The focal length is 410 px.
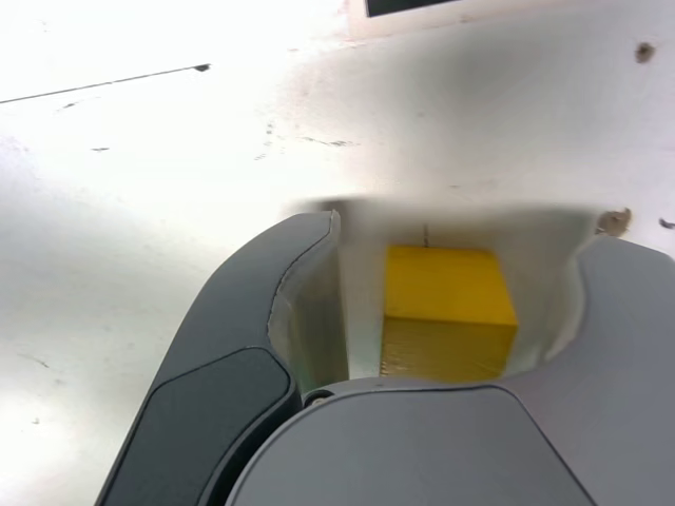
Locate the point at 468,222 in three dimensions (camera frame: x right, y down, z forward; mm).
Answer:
(49, -11, 149)

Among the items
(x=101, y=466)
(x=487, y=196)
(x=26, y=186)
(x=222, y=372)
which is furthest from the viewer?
(x=101, y=466)

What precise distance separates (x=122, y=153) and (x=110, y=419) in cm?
19.9

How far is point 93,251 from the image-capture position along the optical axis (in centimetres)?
18.0

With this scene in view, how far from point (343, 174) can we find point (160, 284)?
101mm

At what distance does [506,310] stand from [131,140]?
0.14 metres

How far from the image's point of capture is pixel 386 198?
0.15 meters

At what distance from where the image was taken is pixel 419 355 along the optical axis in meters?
0.13

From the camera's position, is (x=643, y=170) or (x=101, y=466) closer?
(x=643, y=170)

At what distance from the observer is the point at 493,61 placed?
0.12 meters

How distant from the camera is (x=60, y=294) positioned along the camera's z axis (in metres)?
0.20

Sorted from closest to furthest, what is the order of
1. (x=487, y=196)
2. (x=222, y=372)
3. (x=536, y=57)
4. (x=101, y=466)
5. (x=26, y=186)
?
1. (x=222, y=372)
2. (x=536, y=57)
3. (x=487, y=196)
4. (x=26, y=186)
5. (x=101, y=466)

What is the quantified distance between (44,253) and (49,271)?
0.43 inches

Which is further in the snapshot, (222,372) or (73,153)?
(73,153)

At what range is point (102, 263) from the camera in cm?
18.3

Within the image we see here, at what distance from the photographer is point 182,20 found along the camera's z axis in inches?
4.75

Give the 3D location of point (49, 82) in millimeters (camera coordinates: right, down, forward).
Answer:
(-96, -57, 137)

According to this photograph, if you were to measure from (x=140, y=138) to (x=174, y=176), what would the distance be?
17 millimetres

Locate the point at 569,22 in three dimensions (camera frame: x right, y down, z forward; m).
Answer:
(0.063, -0.062, 0.110)

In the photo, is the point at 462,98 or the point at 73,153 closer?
the point at 462,98

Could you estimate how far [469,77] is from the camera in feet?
0.40

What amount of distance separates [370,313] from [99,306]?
13.3cm

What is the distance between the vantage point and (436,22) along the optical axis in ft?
0.37
